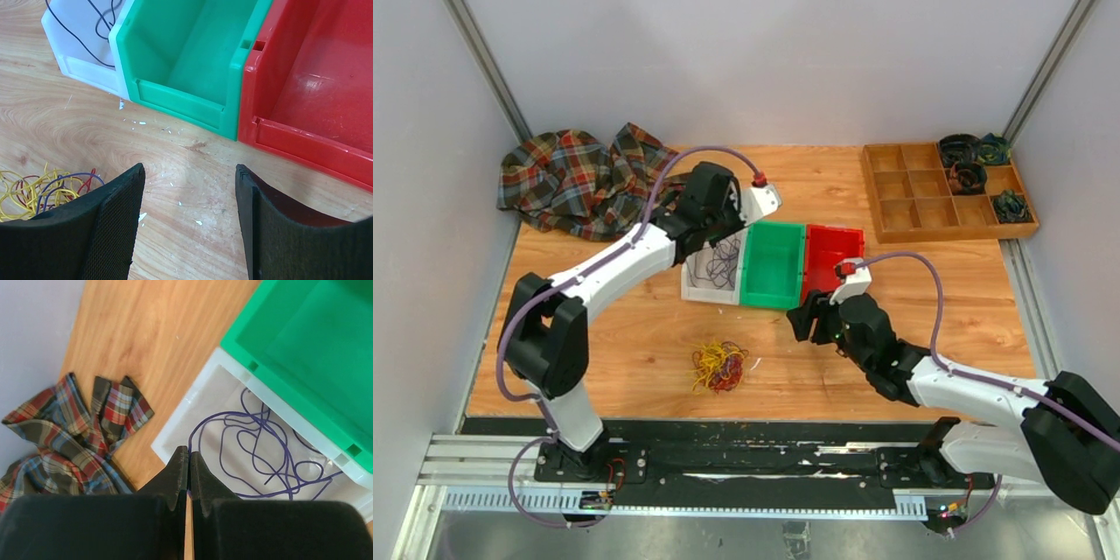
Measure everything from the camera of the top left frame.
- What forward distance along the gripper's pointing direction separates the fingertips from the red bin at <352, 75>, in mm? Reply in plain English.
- Approx. 93 millimeters.
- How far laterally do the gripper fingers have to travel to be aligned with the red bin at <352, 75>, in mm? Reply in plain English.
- Should be 133 millimeters to the right.
